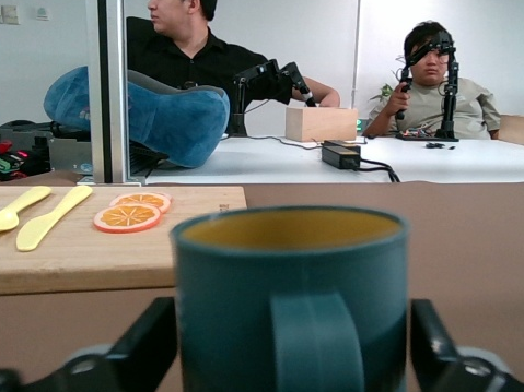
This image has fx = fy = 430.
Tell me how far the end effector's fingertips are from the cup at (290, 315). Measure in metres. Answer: about 0.067 m
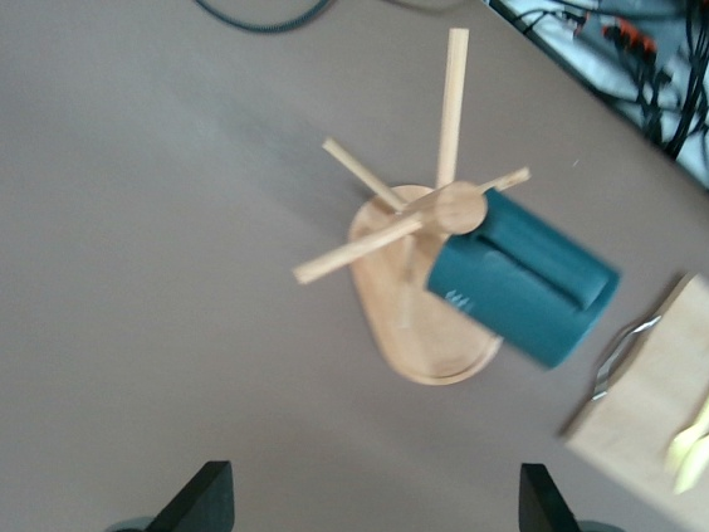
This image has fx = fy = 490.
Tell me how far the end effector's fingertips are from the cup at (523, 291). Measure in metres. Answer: about 0.147 m
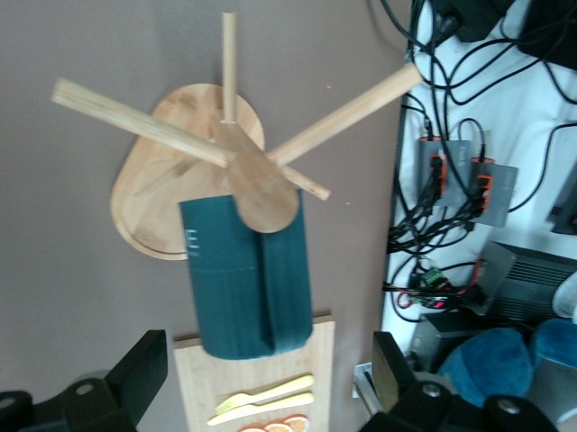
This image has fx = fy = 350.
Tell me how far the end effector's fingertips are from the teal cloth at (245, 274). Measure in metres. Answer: about 0.042 m
